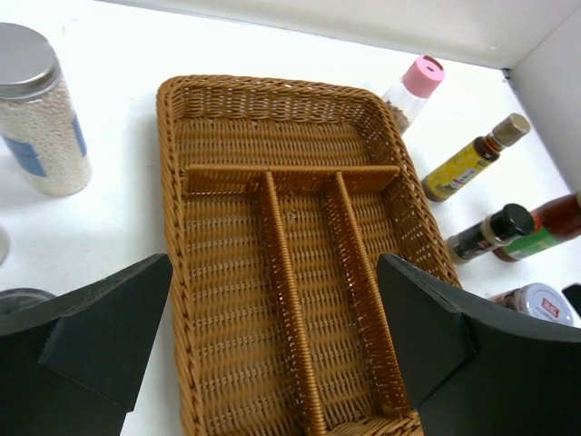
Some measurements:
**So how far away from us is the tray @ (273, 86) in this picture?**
17 inches

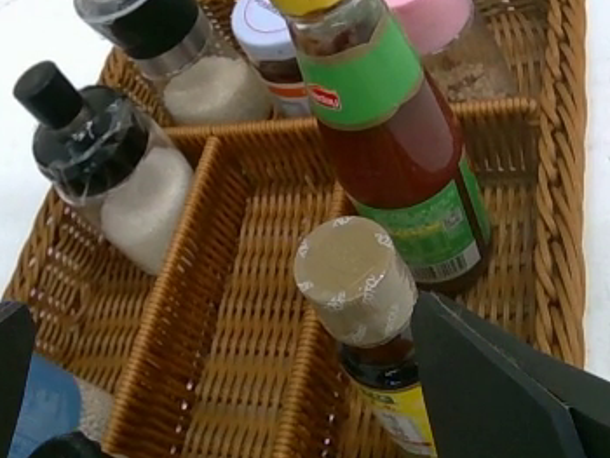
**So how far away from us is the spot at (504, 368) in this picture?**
4 inches

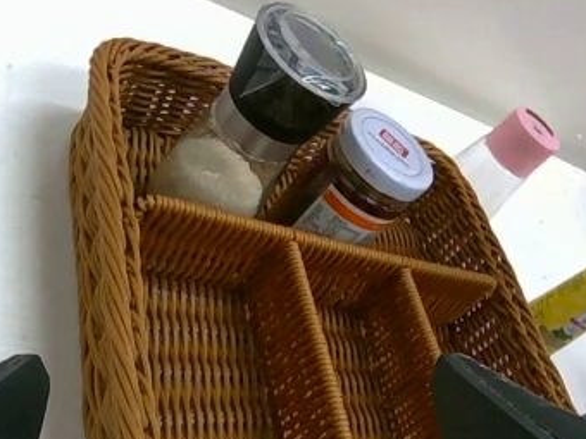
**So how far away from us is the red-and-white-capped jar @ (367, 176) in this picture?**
15 inches

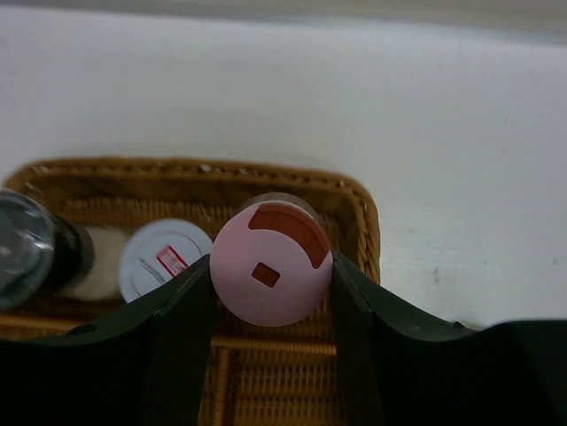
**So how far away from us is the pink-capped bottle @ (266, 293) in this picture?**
5 inches

